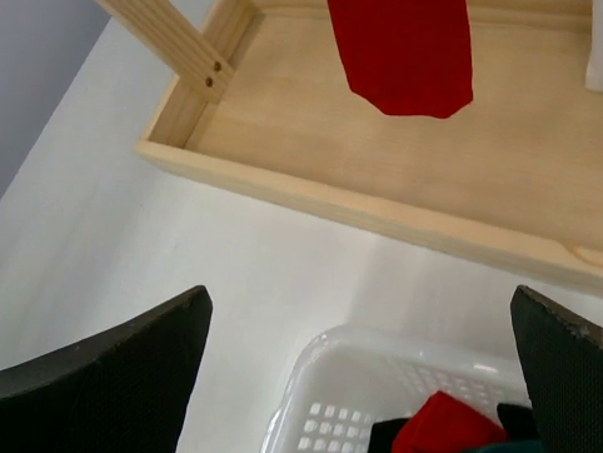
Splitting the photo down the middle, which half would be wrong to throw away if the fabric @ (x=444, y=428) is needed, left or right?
right
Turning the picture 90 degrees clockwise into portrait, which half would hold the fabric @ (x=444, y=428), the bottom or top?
bottom
